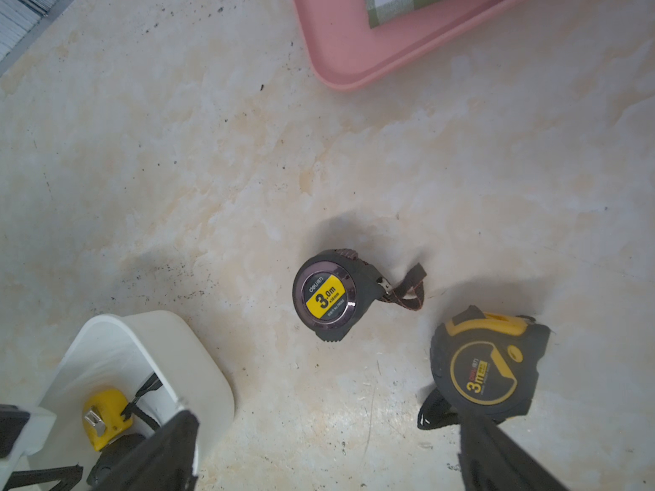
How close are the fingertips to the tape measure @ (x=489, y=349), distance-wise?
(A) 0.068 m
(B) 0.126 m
B
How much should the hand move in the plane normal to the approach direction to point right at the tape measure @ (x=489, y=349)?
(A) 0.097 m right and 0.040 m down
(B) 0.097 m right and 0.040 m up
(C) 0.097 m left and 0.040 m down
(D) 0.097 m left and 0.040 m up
A
